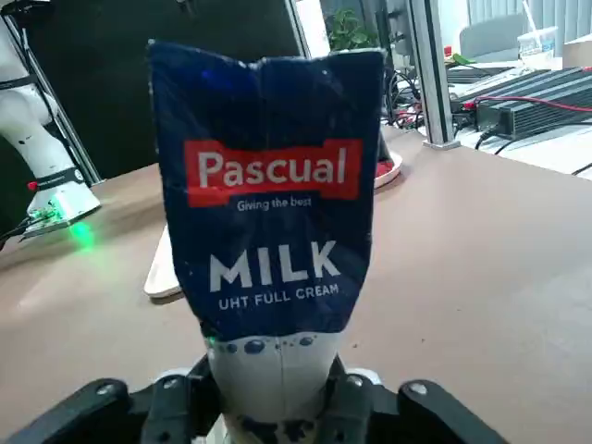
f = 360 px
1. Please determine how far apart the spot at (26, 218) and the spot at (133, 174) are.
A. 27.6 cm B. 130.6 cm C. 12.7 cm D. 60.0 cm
D
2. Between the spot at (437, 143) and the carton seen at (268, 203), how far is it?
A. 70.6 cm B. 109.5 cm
A
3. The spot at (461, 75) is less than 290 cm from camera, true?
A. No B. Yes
B
